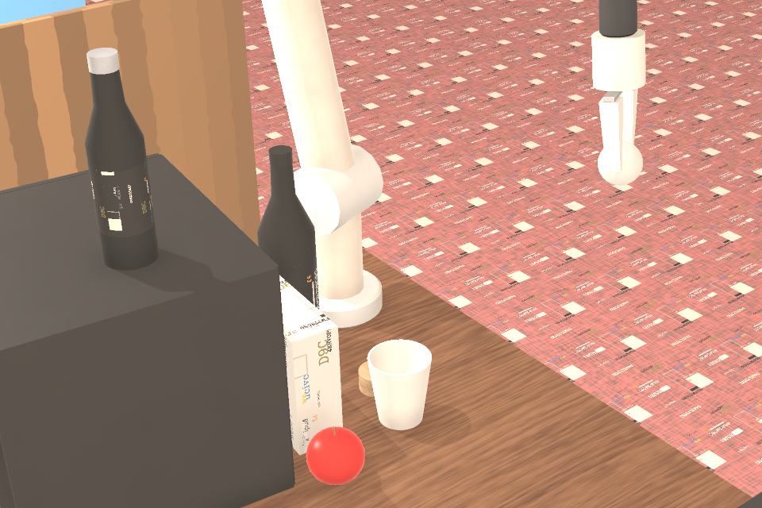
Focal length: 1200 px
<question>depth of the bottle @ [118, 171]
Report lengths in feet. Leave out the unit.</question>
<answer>4.0</answer>
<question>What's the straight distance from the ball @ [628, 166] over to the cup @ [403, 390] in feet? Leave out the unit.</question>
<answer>1.2</answer>
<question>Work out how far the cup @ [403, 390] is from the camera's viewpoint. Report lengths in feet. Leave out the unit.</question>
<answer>4.8</answer>
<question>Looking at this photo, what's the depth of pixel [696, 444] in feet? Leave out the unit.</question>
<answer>8.1</answer>
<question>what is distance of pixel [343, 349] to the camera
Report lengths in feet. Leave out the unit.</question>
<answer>5.4</answer>
